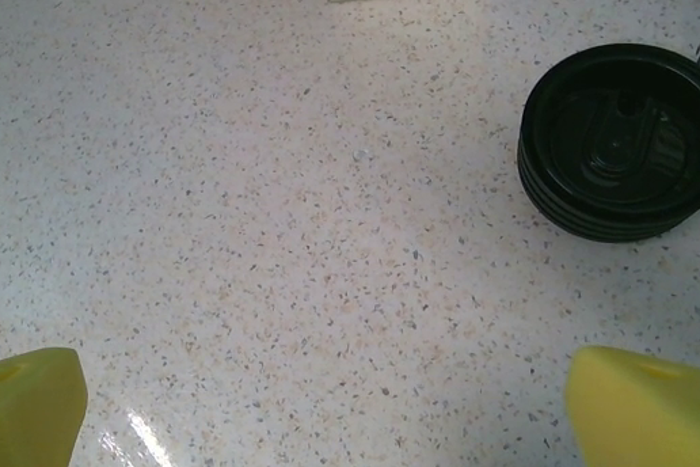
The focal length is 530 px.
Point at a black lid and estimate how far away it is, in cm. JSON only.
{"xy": [631, 137], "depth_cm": 25.3}
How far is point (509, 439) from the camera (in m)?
0.250
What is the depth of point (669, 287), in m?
0.259
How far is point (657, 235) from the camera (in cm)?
24.8
